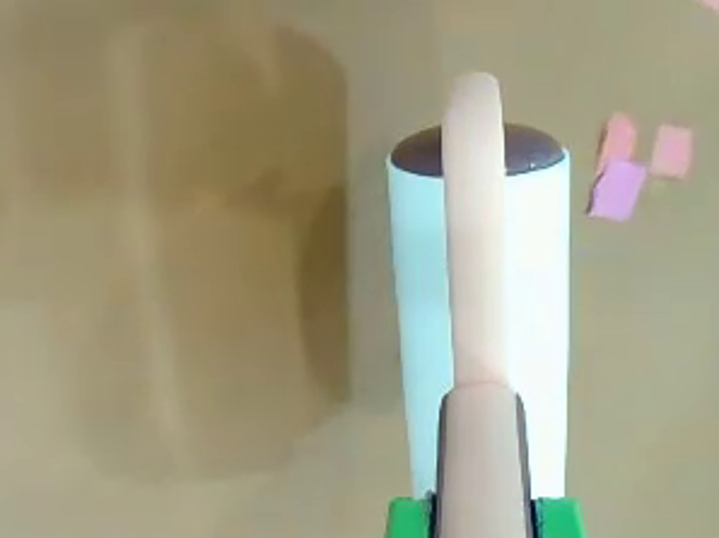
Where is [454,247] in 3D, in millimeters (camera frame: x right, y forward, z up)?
(17, 153, 4)

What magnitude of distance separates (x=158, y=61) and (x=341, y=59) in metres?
0.050

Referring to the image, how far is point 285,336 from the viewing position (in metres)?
0.238

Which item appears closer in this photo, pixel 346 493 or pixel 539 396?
pixel 539 396

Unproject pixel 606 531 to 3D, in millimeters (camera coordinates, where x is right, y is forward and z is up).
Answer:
(115, 388, -124)

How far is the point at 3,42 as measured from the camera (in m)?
0.168

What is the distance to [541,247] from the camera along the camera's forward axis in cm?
17.2

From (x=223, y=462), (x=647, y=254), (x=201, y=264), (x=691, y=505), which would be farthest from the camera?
(x=691, y=505)

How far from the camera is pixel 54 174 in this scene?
0.185 m

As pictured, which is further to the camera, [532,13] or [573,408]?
[573,408]

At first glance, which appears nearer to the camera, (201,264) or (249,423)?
(201,264)

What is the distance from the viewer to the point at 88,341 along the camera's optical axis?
0.202 meters

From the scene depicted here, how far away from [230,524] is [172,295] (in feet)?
0.247

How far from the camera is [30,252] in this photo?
7.34 inches

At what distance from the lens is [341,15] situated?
216 mm

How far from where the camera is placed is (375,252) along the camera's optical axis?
0.811ft

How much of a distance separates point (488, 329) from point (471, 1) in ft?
0.399

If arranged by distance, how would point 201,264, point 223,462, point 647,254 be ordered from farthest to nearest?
point 647,254 > point 223,462 > point 201,264

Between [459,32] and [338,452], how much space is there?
12.9cm

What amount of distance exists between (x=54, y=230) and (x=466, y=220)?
9.5cm

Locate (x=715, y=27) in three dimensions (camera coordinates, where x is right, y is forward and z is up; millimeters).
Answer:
(136, 312, 96)

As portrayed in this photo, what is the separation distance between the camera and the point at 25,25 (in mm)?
170
